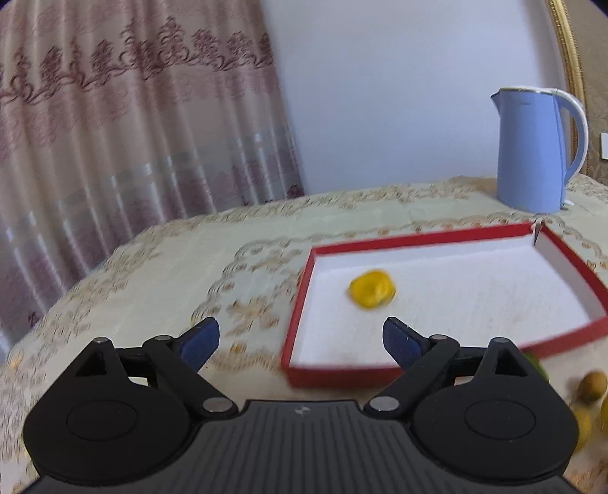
To reach the yellow fruit at 372,288, which way would the blue kettle need to slide across the image, right or left?
left
In the photo, compared with the yellow fruit at 372,288, is the blue kettle down or up?
up
Is the gripper opening of 6.4 cm wide enough to fit around the yellow fruit at 372,288?
yes
